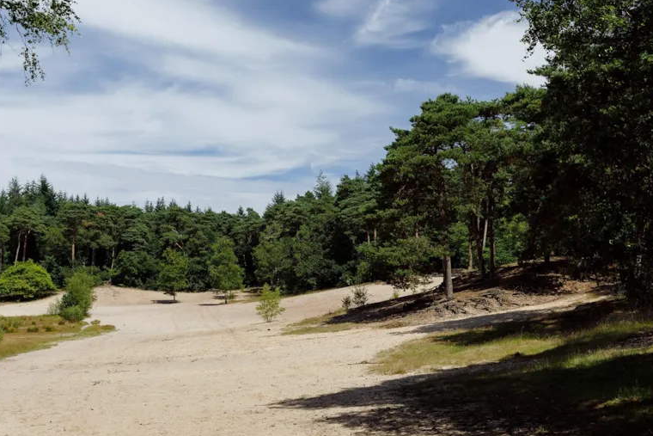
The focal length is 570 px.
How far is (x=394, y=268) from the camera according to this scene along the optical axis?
3868 centimetres

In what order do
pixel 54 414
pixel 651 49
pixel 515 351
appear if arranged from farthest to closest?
pixel 515 351 > pixel 54 414 > pixel 651 49

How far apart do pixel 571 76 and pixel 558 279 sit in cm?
2954

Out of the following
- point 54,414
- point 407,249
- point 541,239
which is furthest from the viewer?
point 407,249

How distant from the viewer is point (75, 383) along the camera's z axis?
2162cm

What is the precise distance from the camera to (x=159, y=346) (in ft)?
127

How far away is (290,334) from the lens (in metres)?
38.5

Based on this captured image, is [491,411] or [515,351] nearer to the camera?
[491,411]

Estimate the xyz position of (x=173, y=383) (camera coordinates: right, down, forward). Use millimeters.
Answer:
(-5353, 5796, 19975)

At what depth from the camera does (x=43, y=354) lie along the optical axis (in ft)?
115

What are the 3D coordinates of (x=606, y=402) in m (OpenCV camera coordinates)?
(4.79, 3.17, 9.77)

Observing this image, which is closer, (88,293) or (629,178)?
(629,178)

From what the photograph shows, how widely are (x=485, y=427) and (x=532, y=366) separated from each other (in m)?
5.43

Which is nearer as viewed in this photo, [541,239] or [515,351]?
[515,351]

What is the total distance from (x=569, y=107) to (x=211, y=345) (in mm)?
29507

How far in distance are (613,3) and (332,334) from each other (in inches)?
1100

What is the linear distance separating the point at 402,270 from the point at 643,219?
28788 millimetres

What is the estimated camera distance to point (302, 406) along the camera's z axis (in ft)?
44.6

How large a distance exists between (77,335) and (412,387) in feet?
149

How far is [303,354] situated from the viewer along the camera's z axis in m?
25.3

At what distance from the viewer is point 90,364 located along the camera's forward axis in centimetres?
2940

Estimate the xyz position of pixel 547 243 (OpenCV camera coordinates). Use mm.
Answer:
(8191, 960, 21225)

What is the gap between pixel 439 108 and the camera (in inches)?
1486
